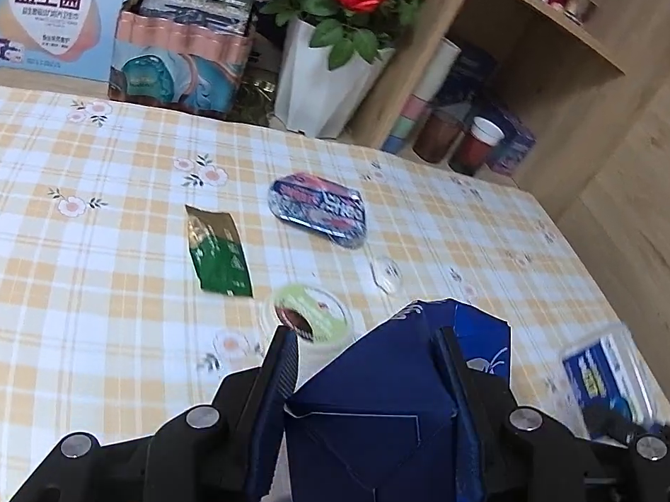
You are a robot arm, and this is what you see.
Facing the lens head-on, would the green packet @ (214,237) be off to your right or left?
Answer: right
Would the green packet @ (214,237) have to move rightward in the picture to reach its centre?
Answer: yes
